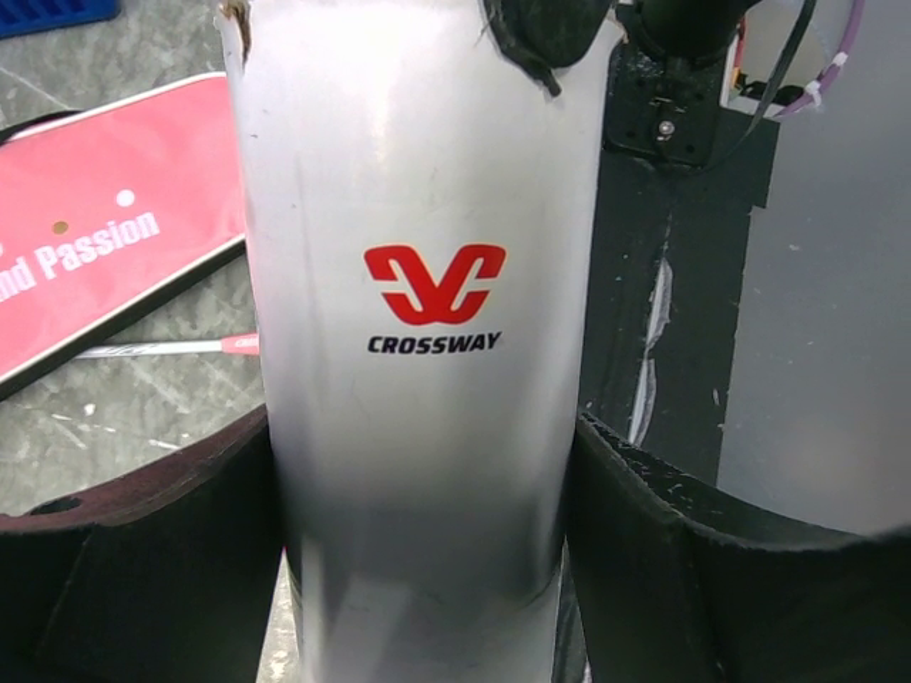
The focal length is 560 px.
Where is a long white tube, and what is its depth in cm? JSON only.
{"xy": [419, 178], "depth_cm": 7.5}
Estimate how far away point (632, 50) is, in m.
0.378
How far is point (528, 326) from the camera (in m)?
0.088
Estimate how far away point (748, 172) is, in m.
0.367
